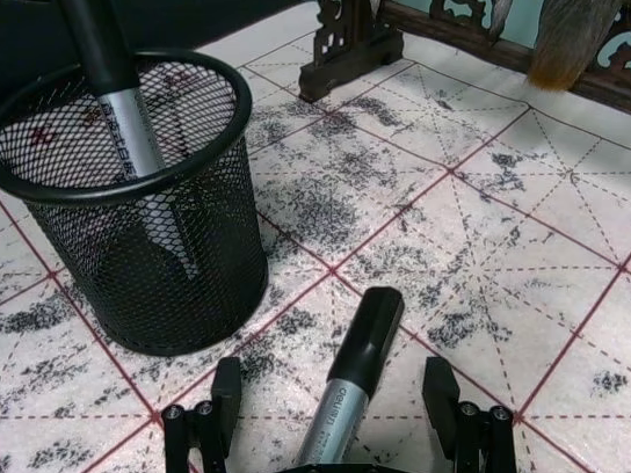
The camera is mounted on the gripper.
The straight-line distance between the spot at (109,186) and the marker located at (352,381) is 11 centimeters.
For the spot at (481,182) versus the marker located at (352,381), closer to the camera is the marker located at (352,381).
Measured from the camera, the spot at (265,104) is 33 centimeters away.
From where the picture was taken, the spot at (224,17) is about 43 centimeters away.
